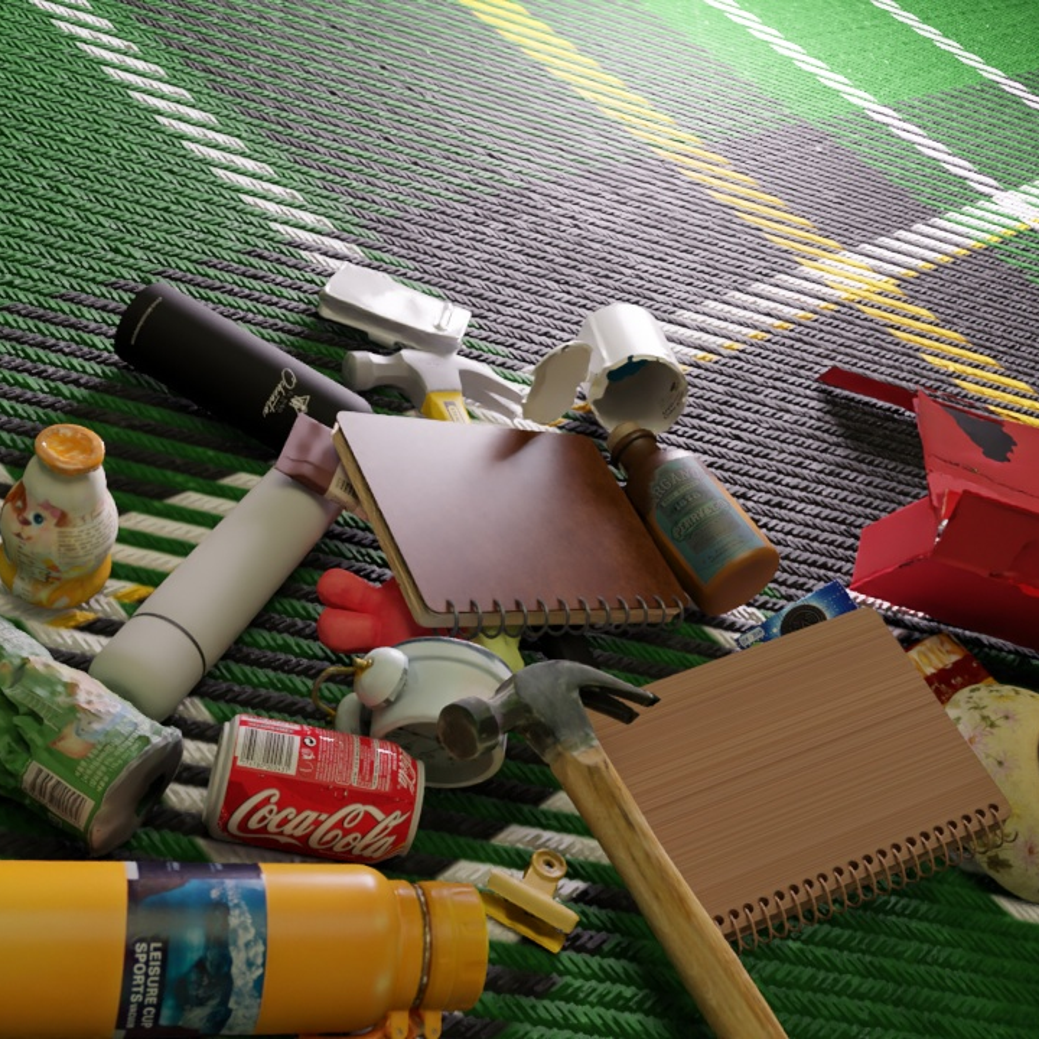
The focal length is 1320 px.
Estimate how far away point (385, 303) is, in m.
1.026
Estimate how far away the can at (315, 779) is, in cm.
68.6
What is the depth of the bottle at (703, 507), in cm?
95.0
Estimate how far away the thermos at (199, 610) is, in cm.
77.7
